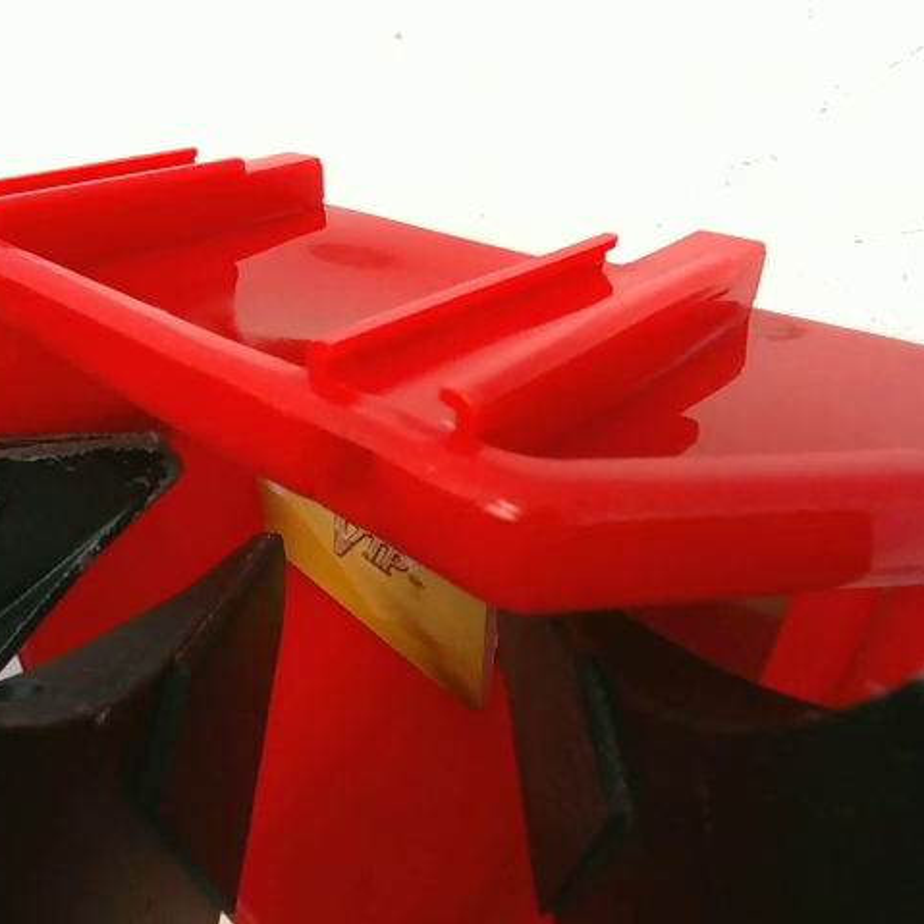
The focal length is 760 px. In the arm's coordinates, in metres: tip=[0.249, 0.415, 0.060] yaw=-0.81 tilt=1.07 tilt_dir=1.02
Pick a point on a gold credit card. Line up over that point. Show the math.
Gold credit card: pixel (404, 602)
Where the gripper would land: (421, 557)
Error right in the picture ≈ -0.008 m
Error up in the picture ≈ -0.009 m
Picture right, in the arm's axes = (cos(yaw), sin(yaw)) = (cos(-0.81), sin(-0.81)) = (0.689, -0.724)
Picture up, in the arm's axes = (-sin(yaw), cos(yaw)) = (0.724, 0.689)
Move = error right · picture right + error up · picture up = -0.008 · (0.689, -0.724) + (-0.009) · (0.724, 0.689) = (-0.012, 0.000) m
Goal = tip + move = (0.249, 0.415) + (-0.012, 0.000) = (0.237, 0.415) m
Distance to move = √((-0.012)² + 0.000²) = 0.012 m
Lined up to begin with (within 0.02 m)? 0.012 < 0.02, so yes
